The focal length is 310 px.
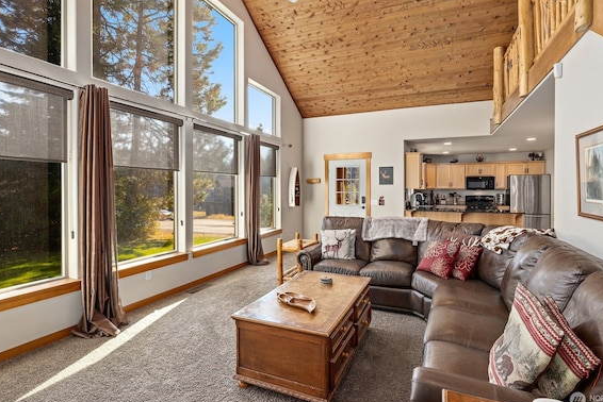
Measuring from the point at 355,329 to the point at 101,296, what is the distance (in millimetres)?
2467

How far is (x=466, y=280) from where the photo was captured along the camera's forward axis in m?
3.09

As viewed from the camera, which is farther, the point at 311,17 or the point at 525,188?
the point at 525,188

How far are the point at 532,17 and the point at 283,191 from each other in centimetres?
494

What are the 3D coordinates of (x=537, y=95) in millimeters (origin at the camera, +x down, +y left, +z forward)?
(-1131, -2512, 3198)

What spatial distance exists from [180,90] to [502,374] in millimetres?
4454

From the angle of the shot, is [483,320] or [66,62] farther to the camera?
[66,62]

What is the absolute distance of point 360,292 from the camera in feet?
8.62

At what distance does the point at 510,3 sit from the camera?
4.37m

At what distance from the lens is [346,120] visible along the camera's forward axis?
23.5 feet

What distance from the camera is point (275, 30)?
569cm

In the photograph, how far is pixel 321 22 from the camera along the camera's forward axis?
530 centimetres

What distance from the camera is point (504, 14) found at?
14.8 ft

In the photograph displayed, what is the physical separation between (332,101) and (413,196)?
10.7 feet

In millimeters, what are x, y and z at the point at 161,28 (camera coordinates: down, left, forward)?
(-2297, 1850, 4062)

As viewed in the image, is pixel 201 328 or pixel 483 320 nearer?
pixel 483 320

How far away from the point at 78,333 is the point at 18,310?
53cm

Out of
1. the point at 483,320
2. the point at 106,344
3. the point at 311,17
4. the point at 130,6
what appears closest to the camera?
the point at 483,320

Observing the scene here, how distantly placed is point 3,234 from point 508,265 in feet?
14.2

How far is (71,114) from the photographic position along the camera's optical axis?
301cm

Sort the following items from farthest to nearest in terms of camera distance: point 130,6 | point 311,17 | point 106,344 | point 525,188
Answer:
point 525,188, point 311,17, point 130,6, point 106,344

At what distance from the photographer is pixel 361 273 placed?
3562 millimetres

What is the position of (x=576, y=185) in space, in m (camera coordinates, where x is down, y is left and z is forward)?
(-0.12, -2.11, 2.32)
